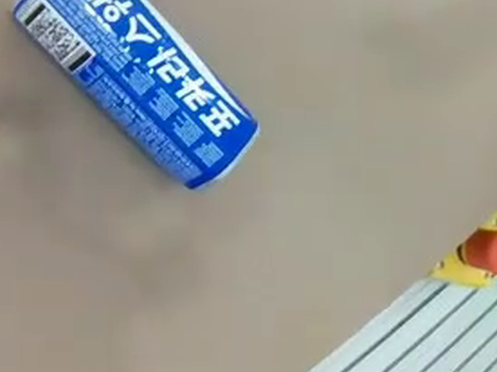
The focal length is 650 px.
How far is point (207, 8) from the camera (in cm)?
36.6
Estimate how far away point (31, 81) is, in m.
0.321
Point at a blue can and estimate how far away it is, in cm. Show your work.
Location: (85, 13)
Opposite edges: (98, 103), (176, 30)
Size in the image = √((176 - 98)² + (103 - 30)²) = 107 px
Physical size ≈ 5.3 cm
Depth = focal length × physical size / size in the image = 650 × 5.3 / 107 = 32.2 cm
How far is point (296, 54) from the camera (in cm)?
39.9
